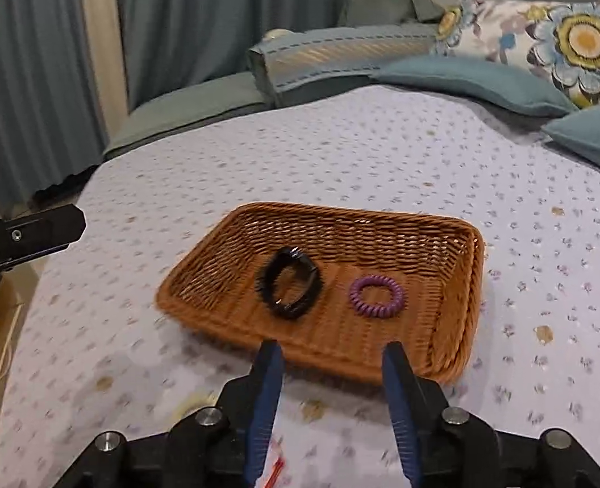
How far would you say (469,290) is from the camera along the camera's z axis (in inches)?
9.81

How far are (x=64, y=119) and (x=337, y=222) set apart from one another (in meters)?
2.211

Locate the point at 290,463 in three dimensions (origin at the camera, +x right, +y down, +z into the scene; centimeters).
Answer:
(-1.1, 16.4, 22.5)

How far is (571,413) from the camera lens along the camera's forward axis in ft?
0.628

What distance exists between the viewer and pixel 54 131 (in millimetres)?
1760

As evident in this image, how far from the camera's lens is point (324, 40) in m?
1.065

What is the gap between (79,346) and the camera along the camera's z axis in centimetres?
34.7

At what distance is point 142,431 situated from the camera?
0.255m

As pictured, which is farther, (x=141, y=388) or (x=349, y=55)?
(x=349, y=55)

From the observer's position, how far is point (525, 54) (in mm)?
693

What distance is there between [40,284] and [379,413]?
0.555 meters

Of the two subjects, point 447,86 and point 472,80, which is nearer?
point 472,80

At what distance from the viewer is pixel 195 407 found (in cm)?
27.4

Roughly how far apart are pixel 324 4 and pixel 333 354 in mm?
2463

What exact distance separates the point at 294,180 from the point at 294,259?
284mm

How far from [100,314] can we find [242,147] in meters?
0.524

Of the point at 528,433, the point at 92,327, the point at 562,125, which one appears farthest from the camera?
the point at 562,125

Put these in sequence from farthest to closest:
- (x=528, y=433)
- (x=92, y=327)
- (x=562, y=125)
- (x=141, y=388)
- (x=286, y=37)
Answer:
(x=286, y=37)
(x=562, y=125)
(x=92, y=327)
(x=141, y=388)
(x=528, y=433)

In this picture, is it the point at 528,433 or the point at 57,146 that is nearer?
the point at 528,433

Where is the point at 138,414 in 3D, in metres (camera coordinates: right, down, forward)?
(-0.153, 0.153, 0.269)

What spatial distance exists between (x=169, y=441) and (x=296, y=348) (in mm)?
181

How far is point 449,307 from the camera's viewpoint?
0.280 meters

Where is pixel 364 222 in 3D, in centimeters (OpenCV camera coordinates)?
(6.9, -2.3, 37.2)
